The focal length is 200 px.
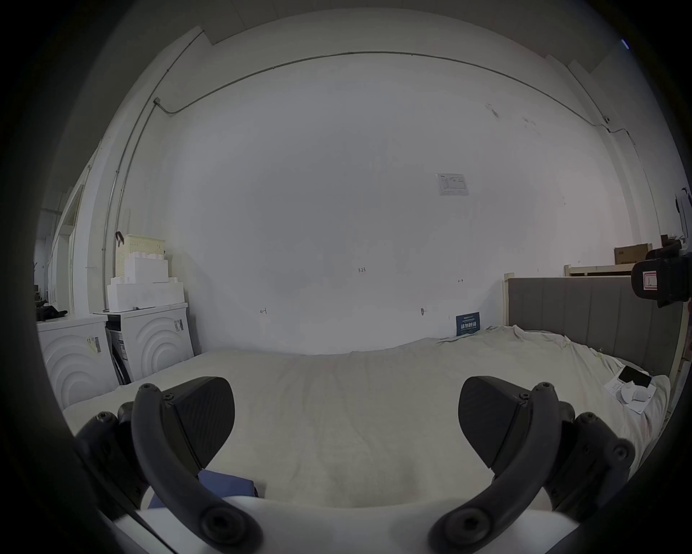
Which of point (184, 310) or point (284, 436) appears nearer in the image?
point (284, 436)

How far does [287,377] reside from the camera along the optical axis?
792 millimetres

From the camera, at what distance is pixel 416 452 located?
0.33 meters

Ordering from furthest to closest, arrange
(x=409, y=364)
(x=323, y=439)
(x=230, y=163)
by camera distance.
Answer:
1. (x=230, y=163)
2. (x=409, y=364)
3. (x=323, y=439)

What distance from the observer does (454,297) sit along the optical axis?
3.779ft

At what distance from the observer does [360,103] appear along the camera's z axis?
119.2 centimetres

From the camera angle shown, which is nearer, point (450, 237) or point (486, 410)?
point (486, 410)

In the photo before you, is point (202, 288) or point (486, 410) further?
point (202, 288)

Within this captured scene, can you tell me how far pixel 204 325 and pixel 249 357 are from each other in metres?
0.55

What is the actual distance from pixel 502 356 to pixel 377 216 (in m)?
0.99

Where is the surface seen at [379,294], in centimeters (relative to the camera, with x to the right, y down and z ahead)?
(19.0, 9.7, 118.1)

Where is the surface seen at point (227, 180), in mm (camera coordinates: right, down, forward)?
(-896, -732, 1258)

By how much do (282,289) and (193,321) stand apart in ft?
2.73

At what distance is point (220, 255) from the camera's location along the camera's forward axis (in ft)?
4.12

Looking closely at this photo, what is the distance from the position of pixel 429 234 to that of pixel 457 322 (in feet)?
1.90

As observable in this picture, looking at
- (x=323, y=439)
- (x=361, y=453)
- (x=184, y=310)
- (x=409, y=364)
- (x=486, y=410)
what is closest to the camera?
(x=486, y=410)

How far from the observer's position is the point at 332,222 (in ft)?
3.95

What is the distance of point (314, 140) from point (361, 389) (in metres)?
1.50

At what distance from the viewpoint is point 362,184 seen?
1.20 meters

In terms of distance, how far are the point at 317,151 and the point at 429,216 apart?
860mm

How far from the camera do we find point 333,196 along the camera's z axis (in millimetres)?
1206

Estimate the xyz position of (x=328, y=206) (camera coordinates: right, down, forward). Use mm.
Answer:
(-110, -442, 1207)

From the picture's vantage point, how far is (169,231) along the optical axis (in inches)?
51.16
